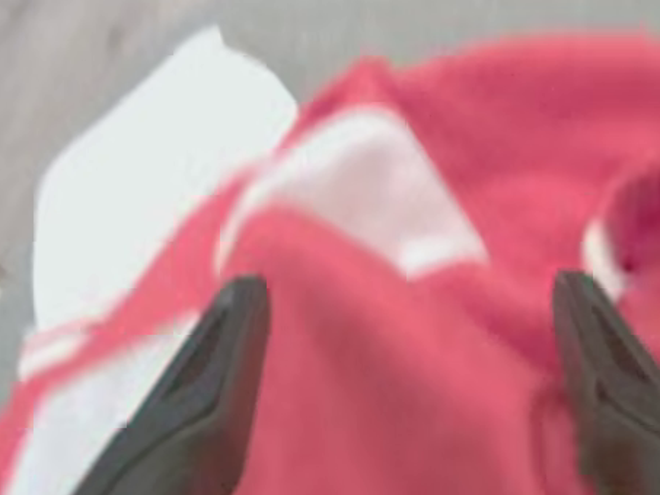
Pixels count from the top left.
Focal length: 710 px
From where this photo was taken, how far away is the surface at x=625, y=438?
Around 3.1in.

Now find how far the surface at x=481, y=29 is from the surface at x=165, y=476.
Around 8.5in.

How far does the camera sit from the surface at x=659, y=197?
Around 5.7in.

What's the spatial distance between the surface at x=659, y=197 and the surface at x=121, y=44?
Around 32.5in.

